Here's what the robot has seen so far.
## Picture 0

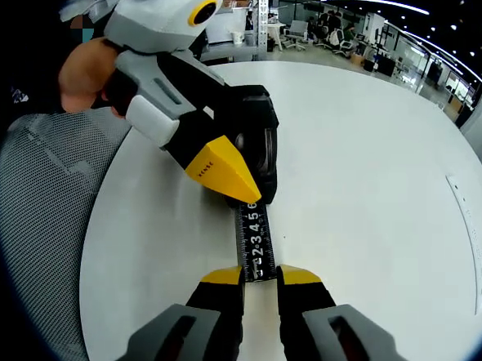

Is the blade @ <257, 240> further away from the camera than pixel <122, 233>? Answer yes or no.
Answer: no
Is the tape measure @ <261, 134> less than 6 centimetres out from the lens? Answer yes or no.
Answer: no
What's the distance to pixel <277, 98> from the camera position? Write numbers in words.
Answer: twenty-seven centimetres
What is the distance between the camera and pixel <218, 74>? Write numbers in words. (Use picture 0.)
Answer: thirty-seven centimetres
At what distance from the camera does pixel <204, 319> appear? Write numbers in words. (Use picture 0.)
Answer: five centimetres
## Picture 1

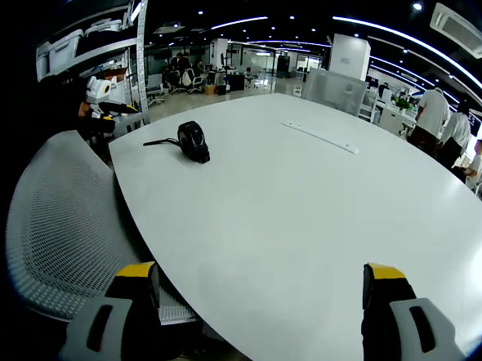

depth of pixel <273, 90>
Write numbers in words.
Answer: four hundred twenty-eight centimetres
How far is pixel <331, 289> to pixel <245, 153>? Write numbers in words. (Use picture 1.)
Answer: thirty-seven centimetres
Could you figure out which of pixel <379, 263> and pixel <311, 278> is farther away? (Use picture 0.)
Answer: pixel <379, 263>
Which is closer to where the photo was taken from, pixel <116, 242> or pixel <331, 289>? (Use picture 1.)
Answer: pixel <331, 289>
